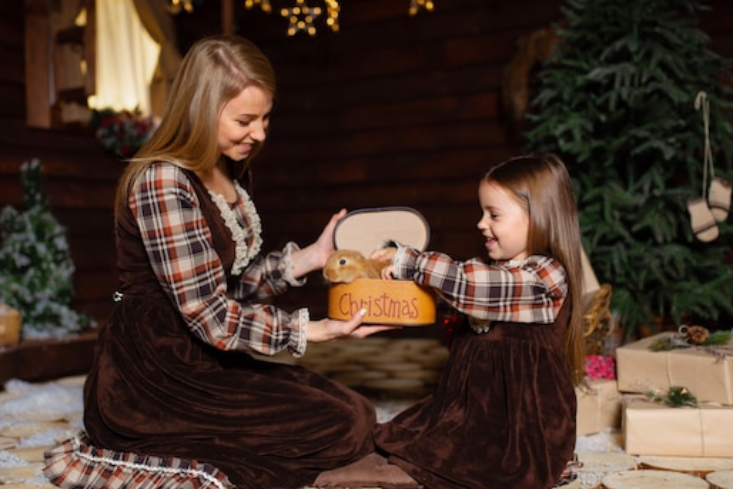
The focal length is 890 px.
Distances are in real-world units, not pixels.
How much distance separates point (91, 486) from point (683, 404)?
170 cm

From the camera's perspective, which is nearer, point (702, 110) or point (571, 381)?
point (571, 381)

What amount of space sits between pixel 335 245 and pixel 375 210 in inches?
6.4

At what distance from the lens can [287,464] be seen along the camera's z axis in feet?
7.57

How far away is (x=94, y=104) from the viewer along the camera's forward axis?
18.5ft

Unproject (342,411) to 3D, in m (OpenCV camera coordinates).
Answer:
(-0.06, 0.44, 2.35)

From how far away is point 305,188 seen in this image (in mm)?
6433

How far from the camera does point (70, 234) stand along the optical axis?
564 centimetres

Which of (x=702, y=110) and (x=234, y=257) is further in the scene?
(x=702, y=110)

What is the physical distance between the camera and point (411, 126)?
19.5 ft

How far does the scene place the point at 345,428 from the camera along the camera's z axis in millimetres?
2356

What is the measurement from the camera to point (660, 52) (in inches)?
149

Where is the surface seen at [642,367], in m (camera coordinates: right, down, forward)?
(0.91, 0.40, 2.95)

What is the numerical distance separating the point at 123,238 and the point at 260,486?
2.43ft

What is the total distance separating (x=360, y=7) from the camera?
6.11 metres

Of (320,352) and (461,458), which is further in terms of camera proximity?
(320,352)

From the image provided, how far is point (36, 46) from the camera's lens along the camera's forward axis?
530 cm

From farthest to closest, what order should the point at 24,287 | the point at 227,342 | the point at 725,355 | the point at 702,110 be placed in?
1. the point at 24,287
2. the point at 702,110
3. the point at 725,355
4. the point at 227,342

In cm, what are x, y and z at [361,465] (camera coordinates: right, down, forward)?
(-1, 59, 239)

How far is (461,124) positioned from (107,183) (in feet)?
7.76

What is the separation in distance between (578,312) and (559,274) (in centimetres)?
21

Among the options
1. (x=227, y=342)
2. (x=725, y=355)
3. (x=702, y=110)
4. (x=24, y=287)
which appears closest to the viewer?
(x=227, y=342)

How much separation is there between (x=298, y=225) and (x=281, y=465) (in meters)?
4.21
